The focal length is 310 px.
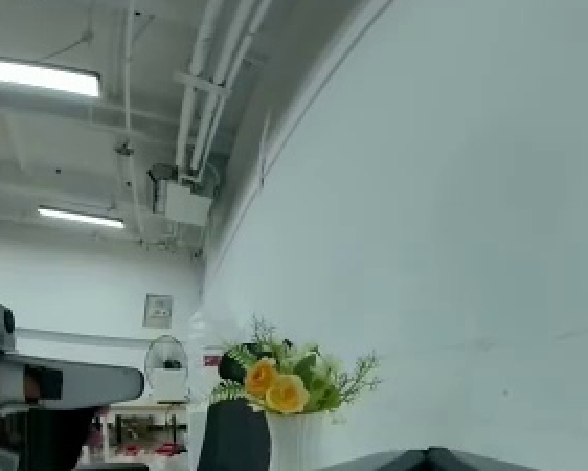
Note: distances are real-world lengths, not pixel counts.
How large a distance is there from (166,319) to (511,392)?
18.597ft

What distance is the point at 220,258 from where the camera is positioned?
345.7 centimetres

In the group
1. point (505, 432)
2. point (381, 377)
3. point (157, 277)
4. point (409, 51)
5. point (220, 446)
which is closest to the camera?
point (505, 432)

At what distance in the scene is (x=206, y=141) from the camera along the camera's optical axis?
2.730m

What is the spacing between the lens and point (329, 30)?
67.04 inches

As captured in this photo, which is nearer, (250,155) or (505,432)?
(505,432)

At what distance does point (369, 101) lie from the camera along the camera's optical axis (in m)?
0.870

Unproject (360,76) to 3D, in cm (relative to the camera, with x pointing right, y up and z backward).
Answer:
(17.9, 50.9, -98.5)

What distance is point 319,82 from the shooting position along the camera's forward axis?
1378 millimetres

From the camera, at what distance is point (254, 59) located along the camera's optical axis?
2.808 m

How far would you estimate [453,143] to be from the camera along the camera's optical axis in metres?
0.495

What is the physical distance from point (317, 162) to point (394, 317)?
74.4 cm

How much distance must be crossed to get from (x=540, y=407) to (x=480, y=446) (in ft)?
0.371

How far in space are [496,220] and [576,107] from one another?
18.5cm

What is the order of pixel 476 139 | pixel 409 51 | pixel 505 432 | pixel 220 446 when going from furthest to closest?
pixel 220 446
pixel 409 51
pixel 476 139
pixel 505 432

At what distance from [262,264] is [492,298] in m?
1.345

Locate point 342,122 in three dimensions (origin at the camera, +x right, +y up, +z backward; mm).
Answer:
(136, 362, -1024)

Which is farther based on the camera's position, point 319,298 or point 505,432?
point 319,298

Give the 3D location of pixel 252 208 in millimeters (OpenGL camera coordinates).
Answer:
(-267, 174, -2177)

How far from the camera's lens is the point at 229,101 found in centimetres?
322.4

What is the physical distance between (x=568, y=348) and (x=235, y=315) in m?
2.076

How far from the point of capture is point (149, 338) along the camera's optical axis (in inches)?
203.15

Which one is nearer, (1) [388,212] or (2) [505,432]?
(2) [505,432]
